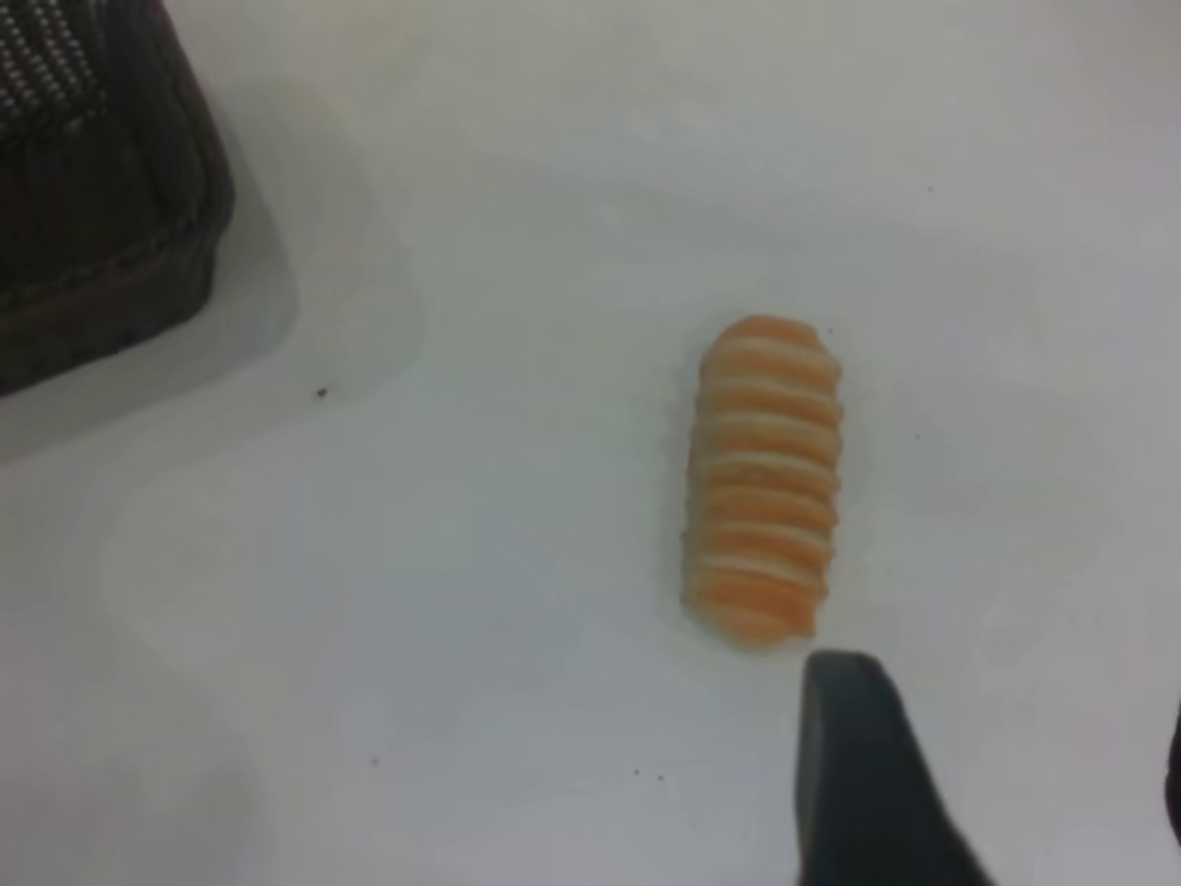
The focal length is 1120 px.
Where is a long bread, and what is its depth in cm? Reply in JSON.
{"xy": [761, 477], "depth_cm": 46.7}
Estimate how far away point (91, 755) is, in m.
0.470
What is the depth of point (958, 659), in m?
0.475
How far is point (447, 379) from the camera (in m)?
0.538
